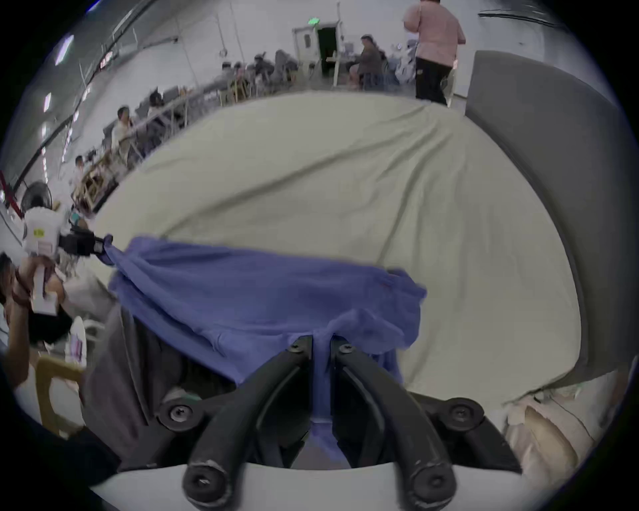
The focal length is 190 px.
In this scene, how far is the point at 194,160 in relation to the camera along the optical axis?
1.749ft

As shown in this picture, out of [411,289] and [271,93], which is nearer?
[411,289]

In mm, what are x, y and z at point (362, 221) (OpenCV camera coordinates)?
(72, -56, 303)

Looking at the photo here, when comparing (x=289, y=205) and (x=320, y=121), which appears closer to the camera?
(x=289, y=205)

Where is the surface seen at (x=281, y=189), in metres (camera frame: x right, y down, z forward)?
(-0.077, -0.135, 0.365)

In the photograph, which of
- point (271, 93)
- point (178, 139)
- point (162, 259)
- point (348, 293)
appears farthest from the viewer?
point (271, 93)

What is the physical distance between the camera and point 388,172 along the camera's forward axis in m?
0.37

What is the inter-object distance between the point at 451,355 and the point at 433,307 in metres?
0.07

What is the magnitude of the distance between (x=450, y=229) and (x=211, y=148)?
78.2 centimetres

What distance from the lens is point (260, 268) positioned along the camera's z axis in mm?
256

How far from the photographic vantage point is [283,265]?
25.7 centimetres

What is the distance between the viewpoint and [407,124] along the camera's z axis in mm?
545

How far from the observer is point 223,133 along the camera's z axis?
65.1cm

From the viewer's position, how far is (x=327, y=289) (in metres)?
0.17

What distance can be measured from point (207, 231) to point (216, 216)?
1.54 inches

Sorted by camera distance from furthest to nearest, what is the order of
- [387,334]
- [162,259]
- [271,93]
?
[271,93] → [162,259] → [387,334]

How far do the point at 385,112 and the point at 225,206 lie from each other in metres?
0.75

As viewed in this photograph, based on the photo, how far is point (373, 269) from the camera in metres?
0.24

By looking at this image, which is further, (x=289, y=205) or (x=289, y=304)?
(x=289, y=205)

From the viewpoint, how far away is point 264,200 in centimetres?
35.2

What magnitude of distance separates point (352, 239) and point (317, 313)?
0.16m

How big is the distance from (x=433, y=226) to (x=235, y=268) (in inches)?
12.90

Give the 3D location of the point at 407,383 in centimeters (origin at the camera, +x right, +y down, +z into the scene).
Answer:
(10.6, 15.4, 17.7)
